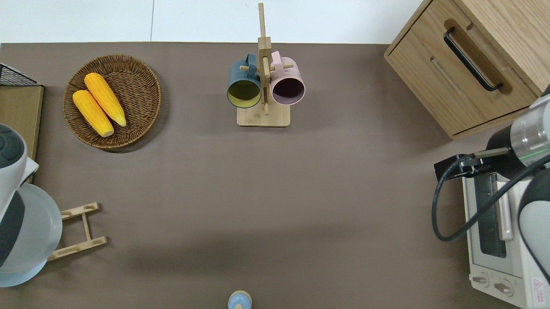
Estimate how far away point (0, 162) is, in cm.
31.6
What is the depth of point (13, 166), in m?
0.327
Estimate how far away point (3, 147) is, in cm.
32.4
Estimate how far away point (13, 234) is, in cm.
33.5
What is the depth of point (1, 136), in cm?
33.0
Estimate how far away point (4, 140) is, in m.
0.328
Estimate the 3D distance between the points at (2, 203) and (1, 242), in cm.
4.2
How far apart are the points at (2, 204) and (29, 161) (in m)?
0.169
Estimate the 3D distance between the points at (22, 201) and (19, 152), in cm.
6.6
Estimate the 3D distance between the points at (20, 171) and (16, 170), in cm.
1.9
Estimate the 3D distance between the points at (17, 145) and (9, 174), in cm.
3.4
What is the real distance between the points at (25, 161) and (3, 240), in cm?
8.9
